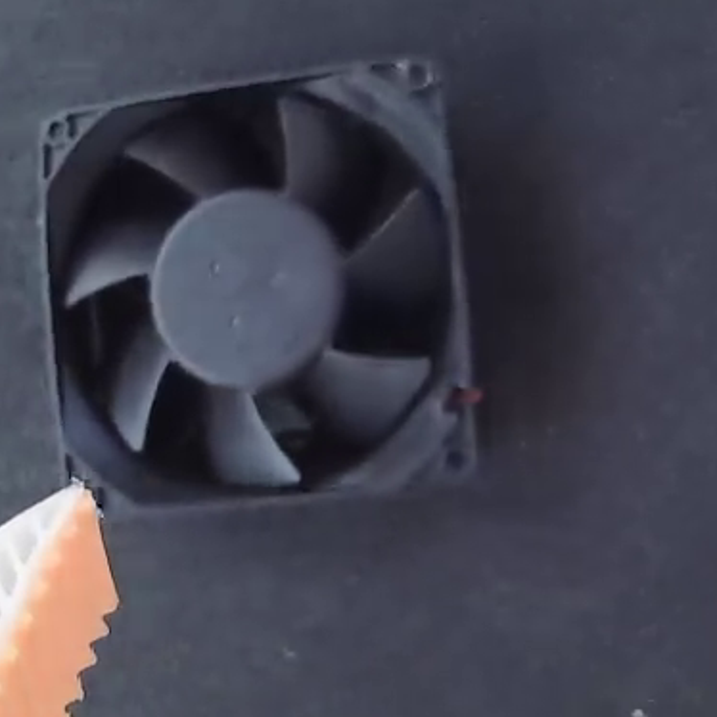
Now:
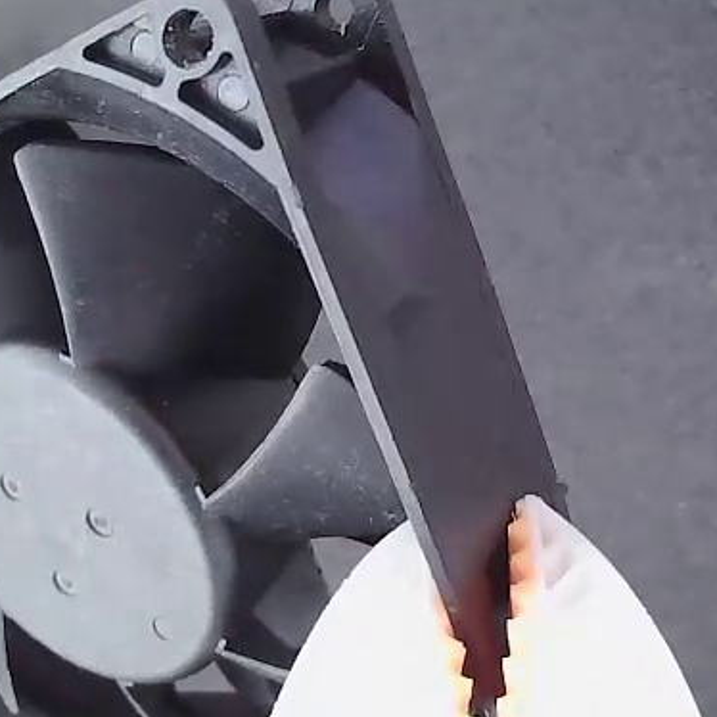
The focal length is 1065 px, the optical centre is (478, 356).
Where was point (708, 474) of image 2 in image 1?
[333, 621]
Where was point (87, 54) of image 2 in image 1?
moved
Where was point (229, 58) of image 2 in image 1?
moved
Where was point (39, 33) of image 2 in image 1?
out of view
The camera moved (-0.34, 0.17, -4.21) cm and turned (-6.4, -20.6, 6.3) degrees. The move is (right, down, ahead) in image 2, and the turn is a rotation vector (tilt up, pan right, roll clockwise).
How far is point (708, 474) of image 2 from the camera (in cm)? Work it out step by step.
In image 1: (333, 621)
Lens distortion: too large to triangulate
Depth by eye ≈ 29.9 cm
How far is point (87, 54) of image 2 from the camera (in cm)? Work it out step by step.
In image 1: it moved, so can't triangulate
Depth by eye ≈ 12.0 cm
